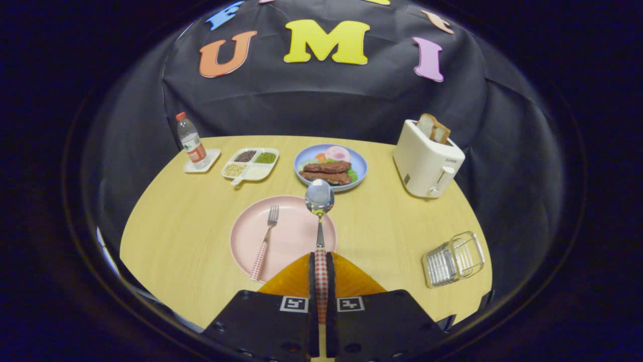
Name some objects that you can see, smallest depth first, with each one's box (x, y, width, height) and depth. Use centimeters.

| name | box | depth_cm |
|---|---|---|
| pink plate | [230, 195, 107, 88] | 29.3 |
| fork | [250, 205, 29, 76] | 32.8 |
| white toaster | [393, 120, 72, 78] | 33.3 |
| bread slice | [417, 113, 34, 31] | 36.0 |
| grilled meat | [299, 171, 53, 15] | 38.7 |
| grilled meat | [303, 161, 48, 13] | 41.4 |
| white divided dish | [222, 147, 57, 38] | 41.8 |
| white divided dish | [183, 148, 38, 25] | 46.7 |
| blue plate | [294, 144, 74, 48] | 47.4 |

